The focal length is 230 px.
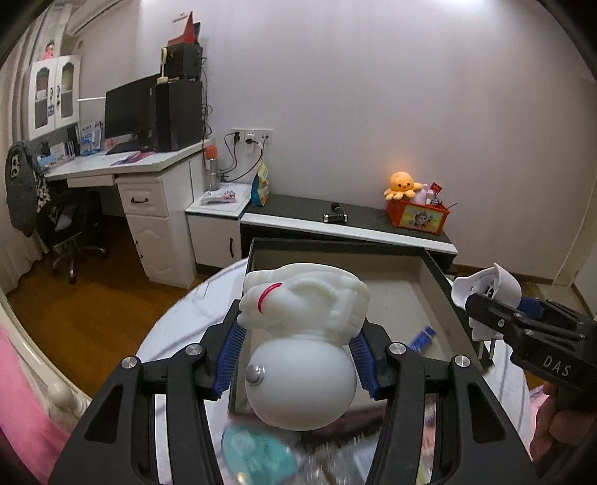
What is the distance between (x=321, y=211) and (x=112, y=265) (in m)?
1.45

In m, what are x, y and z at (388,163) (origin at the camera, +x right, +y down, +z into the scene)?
(0.548, -0.471, 1.179)

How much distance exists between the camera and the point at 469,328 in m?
0.21

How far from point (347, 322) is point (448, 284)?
0.904 ft

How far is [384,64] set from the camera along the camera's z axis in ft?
2.82

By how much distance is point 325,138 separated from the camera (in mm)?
1156

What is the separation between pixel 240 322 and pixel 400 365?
65 mm

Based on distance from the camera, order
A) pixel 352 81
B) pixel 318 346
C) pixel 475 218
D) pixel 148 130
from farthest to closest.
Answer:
pixel 475 218 > pixel 148 130 > pixel 352 81 > pixel 318 346

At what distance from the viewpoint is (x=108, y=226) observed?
1.60 metres

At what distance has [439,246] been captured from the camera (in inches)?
41.17

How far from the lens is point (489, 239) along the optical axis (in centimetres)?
131.1

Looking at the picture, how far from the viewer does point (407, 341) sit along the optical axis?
25.1cm

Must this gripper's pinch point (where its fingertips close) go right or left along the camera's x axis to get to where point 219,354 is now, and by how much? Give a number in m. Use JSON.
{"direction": "left", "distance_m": 0.026}

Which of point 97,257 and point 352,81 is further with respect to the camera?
point 97,257

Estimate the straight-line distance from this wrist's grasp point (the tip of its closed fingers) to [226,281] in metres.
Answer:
0.22

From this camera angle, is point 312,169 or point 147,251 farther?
point 312,169

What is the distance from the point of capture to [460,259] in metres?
1.45

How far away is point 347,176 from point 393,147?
325 millimetres

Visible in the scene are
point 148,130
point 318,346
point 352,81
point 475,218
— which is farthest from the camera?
point 475,218

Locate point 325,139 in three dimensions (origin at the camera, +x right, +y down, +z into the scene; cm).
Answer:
(18.0, -58.1, 115.8)

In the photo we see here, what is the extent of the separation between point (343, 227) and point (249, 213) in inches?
18.44

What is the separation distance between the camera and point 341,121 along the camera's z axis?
1089mm

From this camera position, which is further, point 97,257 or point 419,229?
point 97,257

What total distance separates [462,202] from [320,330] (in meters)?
1.63

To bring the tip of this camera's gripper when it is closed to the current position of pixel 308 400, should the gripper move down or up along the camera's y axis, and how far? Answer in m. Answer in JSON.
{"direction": "down", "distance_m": 0.020}

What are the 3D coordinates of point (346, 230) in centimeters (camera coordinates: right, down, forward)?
(25.3, -6.9, 106.9)

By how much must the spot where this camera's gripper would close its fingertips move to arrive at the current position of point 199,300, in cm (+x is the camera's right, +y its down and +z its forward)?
(-12.6, 4.0, 15.8)
